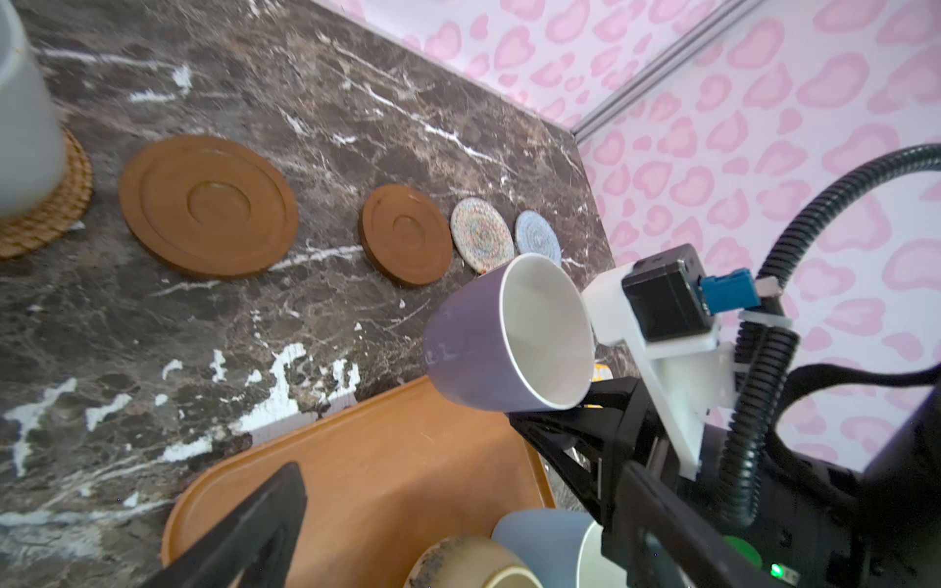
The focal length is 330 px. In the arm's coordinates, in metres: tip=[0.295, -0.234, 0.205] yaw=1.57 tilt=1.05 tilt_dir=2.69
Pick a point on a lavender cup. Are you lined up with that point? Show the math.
Lavender cup: at (488, 335)
Going straight down, the gripper lands at: (285, 467)
Error right in the picture ~ 0.052 m
Error up in the picture ~ 0.061 m
Picture right, in the arm's axes = (cos(yaw), sin(yaw)) = (cos(1.57), sin(1.57)) = (0.001, 1.000)
Picture up, in the arm's axes = (-sin(yaw), cos(yaw)) = (-1.000, 0.001)
Move = error right * picture right + error up * picture up = 0.052 * (0.001, 1.000) + 0.061 * (-1.000, 0.001) = (-0.061, 0.052) m
Target = tip + move = (0.295, -0.234) + (-0.061, 0.052) = (0.234, -0.182) m
Length of the move = sqrt((-0.061)**2 + 0.052**2) = 0.080 m
Lined up (within 0.02 m)? 0.080 >= 0.02, so no
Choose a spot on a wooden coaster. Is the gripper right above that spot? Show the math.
Wooden coaster: at (207, 201)
Going straight down, the gripper lands at: (285, 467)
Error right in the picture ~ -0.089 m
Error up in the picture ~ 0.171 m
Picture right, in the arm's axes = (cos(yaw), sin(yaw)) = (cos(1.57), sin(1.57)) = (0.001, 1.000)
Picture up, in the arm's axes = (-sin(yaw), cos(yaw)) = (-1.000, 0.001)
Move = error right * picture right + error up * picture up = -0.089 * (0.001, 1.000) + 0.171 * (-1.000, 0.001) = (-0.171, -0.089) m
Target = tip + move = (0.295, -0.234) + (-0.171, -0.089) = (0.124, -0.323) m
Length of the move = sqrt((-0.171)**2 + (-0.089)**2) = 0.193 m
Lined up (within 0.02 m)? 0.193 >= 0.02, so no
